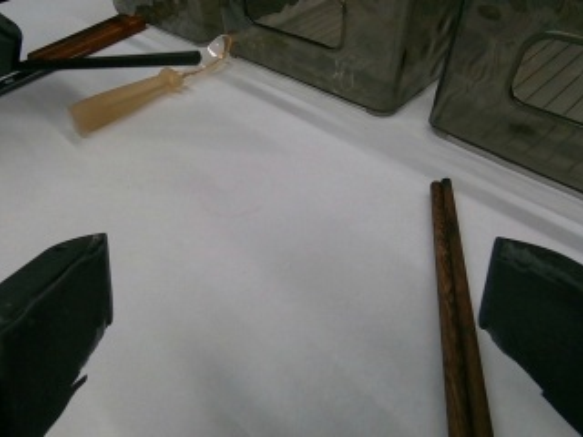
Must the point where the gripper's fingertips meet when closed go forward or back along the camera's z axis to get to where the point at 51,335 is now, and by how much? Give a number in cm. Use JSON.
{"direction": "back", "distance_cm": 5.1}

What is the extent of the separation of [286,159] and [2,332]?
0.176 meters

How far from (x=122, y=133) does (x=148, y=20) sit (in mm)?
169

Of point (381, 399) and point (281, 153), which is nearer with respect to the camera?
point (381, 399)

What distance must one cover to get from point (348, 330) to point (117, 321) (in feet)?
0.300

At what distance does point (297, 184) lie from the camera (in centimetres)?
20.3

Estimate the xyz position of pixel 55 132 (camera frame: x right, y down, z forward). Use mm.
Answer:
(-157, -58, 250)

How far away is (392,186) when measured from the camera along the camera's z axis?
198 millimetres

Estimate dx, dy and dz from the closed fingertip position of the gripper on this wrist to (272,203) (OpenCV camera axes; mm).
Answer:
(-8, -14, 82)

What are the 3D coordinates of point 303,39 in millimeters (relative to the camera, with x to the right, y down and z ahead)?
(7, -110, 244)

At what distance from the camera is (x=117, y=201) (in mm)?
202

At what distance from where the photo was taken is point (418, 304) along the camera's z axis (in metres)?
0.155

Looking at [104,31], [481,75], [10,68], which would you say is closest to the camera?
[481,75]

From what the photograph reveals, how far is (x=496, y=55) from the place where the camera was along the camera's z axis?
0.588 ft

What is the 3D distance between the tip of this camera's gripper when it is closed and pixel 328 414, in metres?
0.061

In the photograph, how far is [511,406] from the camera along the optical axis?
0.425 feet

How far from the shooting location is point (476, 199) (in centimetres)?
19.0

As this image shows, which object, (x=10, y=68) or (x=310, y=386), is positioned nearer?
(x=310, y=386)

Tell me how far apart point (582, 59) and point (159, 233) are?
275 millimetres

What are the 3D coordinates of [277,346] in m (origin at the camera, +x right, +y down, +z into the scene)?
(-0.005, 0.047, 0.145)

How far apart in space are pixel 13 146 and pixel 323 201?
206 mm

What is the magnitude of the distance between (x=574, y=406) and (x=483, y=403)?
61mm

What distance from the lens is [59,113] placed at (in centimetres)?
26.5

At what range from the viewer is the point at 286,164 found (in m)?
0.214

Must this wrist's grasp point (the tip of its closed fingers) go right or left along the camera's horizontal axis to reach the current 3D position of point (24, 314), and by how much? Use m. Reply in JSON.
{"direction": "left", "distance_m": 0.038}

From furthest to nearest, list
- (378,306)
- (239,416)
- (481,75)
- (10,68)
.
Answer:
(10,68) → (481,75) → (378,306) → (239,416)
